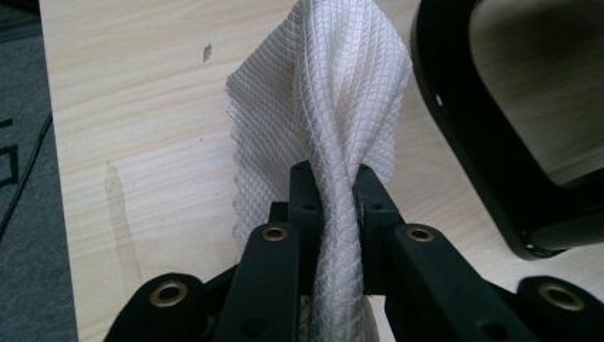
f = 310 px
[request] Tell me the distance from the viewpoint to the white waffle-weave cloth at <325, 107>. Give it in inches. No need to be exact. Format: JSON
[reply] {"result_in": 4}
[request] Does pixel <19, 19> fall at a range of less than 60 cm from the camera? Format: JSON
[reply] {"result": false}
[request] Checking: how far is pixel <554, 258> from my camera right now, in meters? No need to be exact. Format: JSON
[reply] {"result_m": 0.18}
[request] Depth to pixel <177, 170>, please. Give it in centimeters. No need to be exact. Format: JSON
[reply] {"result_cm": 20}
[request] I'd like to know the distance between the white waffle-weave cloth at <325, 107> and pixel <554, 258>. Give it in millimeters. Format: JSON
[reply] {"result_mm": 184}
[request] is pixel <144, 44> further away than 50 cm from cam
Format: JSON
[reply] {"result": false}
